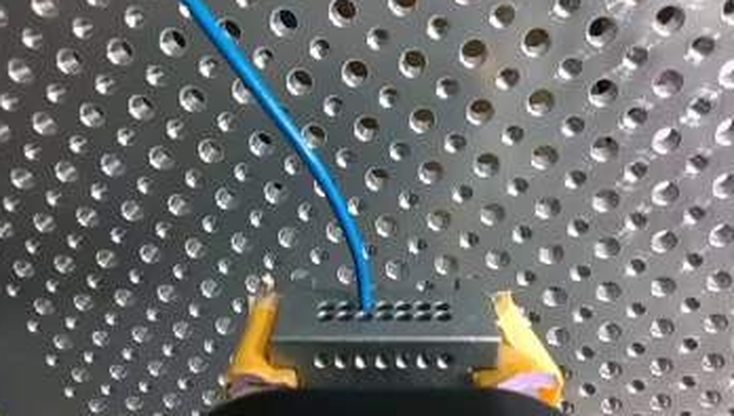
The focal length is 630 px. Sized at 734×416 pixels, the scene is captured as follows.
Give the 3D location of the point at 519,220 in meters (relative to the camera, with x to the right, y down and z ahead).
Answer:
(0.057, 0.005, 0.238)

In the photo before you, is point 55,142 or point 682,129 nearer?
point 682,129

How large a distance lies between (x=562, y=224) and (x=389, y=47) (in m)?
0.092

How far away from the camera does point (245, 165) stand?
0.244 metres

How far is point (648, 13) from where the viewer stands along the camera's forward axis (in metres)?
0.200

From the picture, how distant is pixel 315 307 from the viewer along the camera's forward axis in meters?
0.123

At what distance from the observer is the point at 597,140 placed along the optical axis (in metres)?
0.226

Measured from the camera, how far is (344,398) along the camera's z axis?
0.082 m

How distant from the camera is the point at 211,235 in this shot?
0.257 meters

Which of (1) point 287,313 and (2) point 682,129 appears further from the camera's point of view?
(2) point 682,129

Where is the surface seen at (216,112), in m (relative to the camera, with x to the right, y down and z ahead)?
(-0.055, -0.034, 0.232)

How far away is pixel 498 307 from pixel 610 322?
0.149 meters

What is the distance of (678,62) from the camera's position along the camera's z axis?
205 mm

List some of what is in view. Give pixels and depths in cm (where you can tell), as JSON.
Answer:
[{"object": "perforated metal table", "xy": [621, 172], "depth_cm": 22.4}, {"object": "thin blue cable", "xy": [273, 108]}]

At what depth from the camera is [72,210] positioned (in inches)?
10.20

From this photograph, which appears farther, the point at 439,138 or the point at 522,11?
the point at 439,138

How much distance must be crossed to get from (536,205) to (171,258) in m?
0.149

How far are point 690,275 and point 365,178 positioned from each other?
0.129 m
